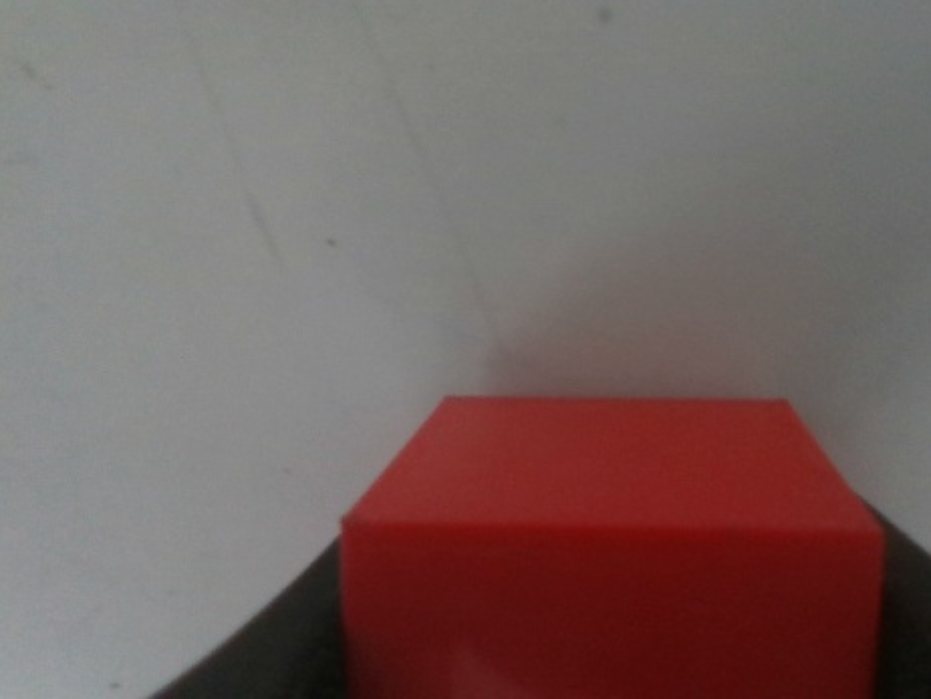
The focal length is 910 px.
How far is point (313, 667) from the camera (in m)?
0.083
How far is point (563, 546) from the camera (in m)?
0.092
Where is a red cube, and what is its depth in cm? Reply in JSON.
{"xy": [611, 548], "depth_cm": 9.2}
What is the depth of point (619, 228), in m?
0.139
